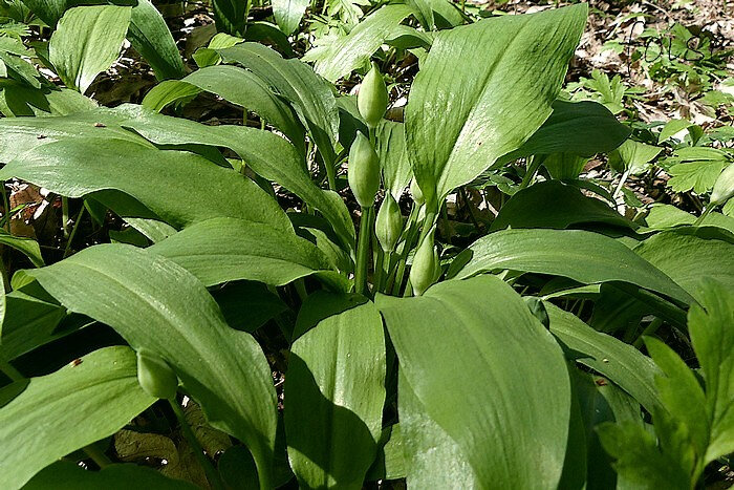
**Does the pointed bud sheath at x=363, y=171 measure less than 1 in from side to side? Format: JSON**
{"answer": true}

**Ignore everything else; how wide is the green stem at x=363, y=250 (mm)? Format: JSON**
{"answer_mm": 4}

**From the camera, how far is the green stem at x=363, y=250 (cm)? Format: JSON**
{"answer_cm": 40.0}

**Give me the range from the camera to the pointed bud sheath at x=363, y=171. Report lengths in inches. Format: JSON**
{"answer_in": 15.1}

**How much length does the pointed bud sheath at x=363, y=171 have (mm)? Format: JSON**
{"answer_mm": 27}

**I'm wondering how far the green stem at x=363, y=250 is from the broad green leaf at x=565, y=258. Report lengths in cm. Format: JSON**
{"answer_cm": 7.6}

